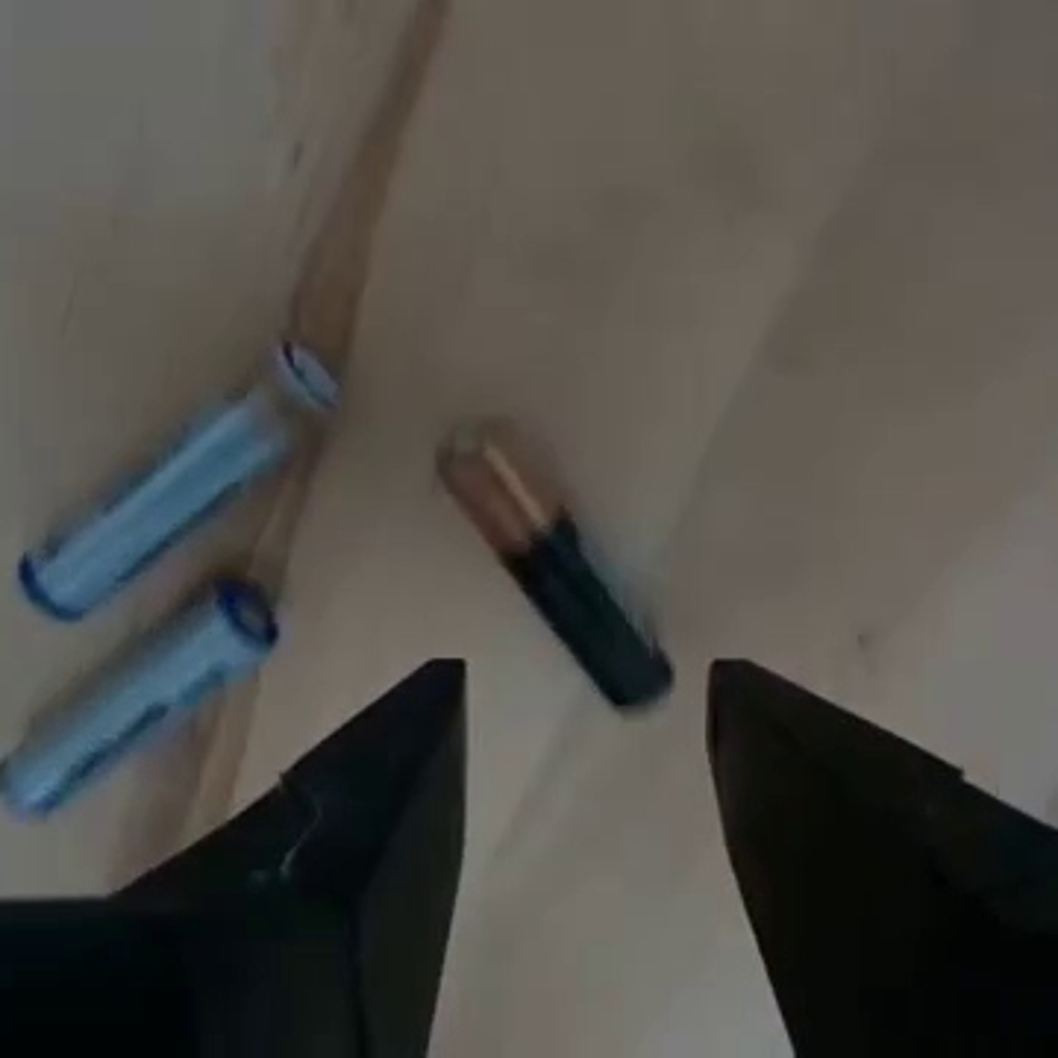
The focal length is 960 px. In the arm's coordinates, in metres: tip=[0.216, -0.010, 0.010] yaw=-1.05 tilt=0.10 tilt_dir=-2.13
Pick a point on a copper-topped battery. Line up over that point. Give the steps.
Copper-topped battery: at (553, 565)
Where the gripper would land: (566, 625)
Gap right in the picture ≈ -0.002 m
Gap up in the picture ≈ 0.008 m
Picture right, in the arm's axes = (cos(yaw), sin(yaw)) = (cos(-1.05), sin(-1.05)) = (0.498, -0.867)
Picture up, in the arm's axes = (-sin(yaw), cos(yaw)) = (0.867, 0.498)
Move = gap right × picture right + gap up × picture up = -0.002 × (0.498, -0.867) + 0.008 × (0.867, 0.498) = (0.006, 0.006) m
Goal = tip + move = (0.216, -0.010) + (0.006, 0.006) = (0.222, -0.004) m
Distance to move = √(0.006² + 0.006²) = 0.008 m
Already lined up (within 0.02 m)? 0.008 < 0.02, so yes
